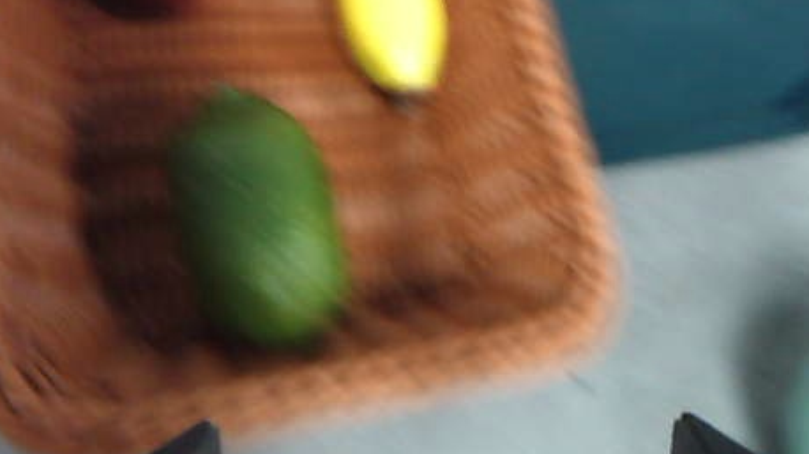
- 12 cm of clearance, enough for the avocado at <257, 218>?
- yes
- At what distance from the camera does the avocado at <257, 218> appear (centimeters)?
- about 23.8 cm
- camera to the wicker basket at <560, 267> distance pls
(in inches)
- about 11.0 in
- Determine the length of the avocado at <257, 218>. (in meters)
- about 0.086 m
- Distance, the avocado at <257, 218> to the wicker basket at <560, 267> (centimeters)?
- about 10.5 cm
